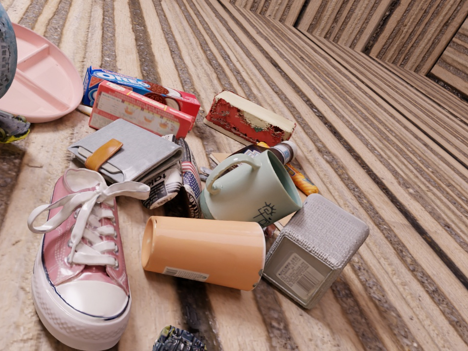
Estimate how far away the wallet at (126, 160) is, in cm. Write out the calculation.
Opposite edges: (68, 147), (182, 152)
Actual size ≈ 15.3 cm
Size in pixels = sqrt((182 - 68)^2 + (152 - 147)^2) = 114 px
Focal length ≈ 450 px
Distance from the camera = focal length * actual size / size in pixels = 450 * 15.3 / 114 = 60.4 cm
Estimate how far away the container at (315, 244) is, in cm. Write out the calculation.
Opposite edges: (342, 208), (280, 290)
Actual size ≈ 12.8 cm
Size in pixels = sqrt((342 - 280)^2 + (290 - 208)^2) = 103 px
Distance from the camera = focal length * actual size / size in pixels = 450 * 12.8 / 103 = 55.9 cm
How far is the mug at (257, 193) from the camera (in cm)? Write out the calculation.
Opposite edges: (199, 202), (302, 202)
Actual size ≈ 12.7 cm
Size in pixels = 302 - 199 = 103 px
Distance from the camera = focal length * actual size / size in pixels = 450 * 12.7 / 103 = 55.5 cm
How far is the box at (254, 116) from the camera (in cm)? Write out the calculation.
Opposite edges: (212, 102), (289, 139)
Actual size ≈ 17.0 cm
Size in pixels = sqrt((289 - 212)^2 + (139 - 102)^2) = 85 px
Distance from the camera = focal length * actual size / size in pixels = 450 * 17.0 / 85 = 90.0 cm
